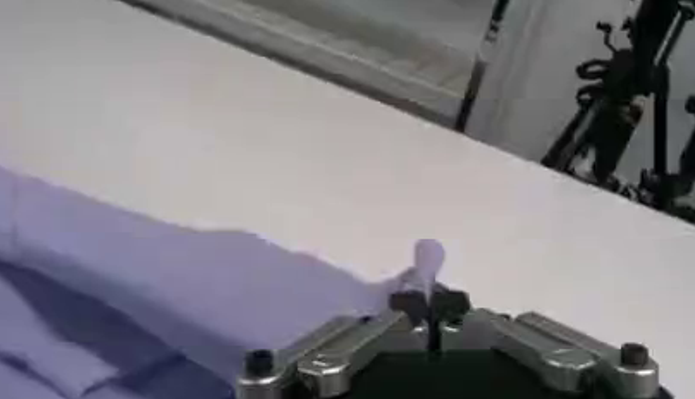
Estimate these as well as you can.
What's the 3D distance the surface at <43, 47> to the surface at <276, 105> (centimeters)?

20.0

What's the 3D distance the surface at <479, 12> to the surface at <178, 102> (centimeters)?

93.4

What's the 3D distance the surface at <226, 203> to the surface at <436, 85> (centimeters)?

72.9

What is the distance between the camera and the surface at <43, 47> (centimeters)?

51.3

